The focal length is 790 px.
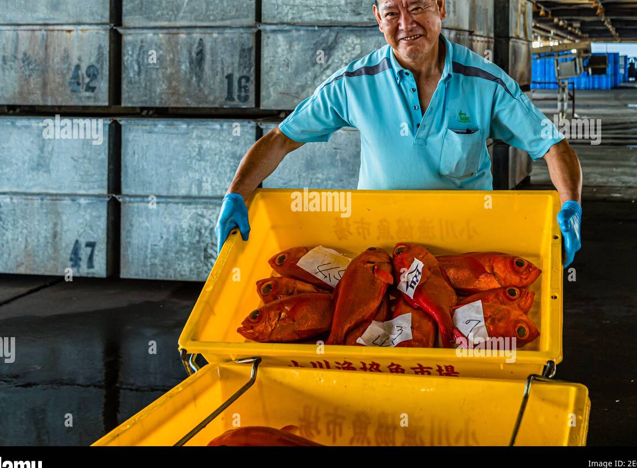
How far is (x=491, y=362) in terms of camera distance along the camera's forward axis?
2.03 meters

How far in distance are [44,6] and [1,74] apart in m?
0.66

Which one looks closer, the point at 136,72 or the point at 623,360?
the point at 623,360

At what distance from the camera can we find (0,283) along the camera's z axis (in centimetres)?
632

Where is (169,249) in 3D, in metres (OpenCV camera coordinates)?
(-1.17, 0.12, 6.25)

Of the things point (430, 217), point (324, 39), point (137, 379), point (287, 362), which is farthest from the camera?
point (324, 39)

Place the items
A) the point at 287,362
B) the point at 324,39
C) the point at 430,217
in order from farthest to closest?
the point at 324,39 > the point at 430,217 > the point at 287,362

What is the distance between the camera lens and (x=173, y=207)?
244 inches

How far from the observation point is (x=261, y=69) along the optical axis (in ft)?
19.5

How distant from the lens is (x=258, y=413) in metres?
2.21

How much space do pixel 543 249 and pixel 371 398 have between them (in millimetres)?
954

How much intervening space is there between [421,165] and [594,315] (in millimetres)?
3009

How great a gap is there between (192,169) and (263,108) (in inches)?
28.6

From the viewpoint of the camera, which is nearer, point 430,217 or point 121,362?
point 430,217

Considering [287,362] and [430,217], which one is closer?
[287,362]

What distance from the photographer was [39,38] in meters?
6.26

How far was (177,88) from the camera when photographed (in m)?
6.14

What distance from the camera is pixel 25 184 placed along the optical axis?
638 centimetres

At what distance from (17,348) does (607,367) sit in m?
3.45

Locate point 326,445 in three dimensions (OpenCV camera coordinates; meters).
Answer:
(0.02, 0.58, 2.18)

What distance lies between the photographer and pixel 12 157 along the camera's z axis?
6.38m

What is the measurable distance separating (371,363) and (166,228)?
4342mm

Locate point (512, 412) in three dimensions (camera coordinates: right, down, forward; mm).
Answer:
(494, 457, 2031)
